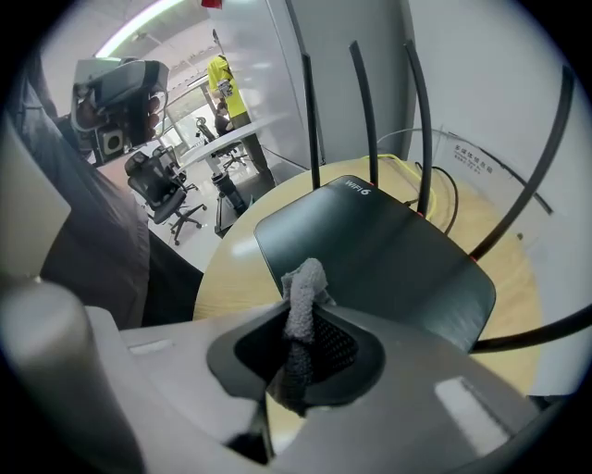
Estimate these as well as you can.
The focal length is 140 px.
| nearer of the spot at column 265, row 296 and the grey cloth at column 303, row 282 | grey cloth at column 303, row 282 |
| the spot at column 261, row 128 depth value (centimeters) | 53.7 |
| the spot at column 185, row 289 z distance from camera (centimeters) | 19.2 |
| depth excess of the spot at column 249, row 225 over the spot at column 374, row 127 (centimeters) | 11.9 |
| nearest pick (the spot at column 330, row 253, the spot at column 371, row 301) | spot at column 371, row 301 |
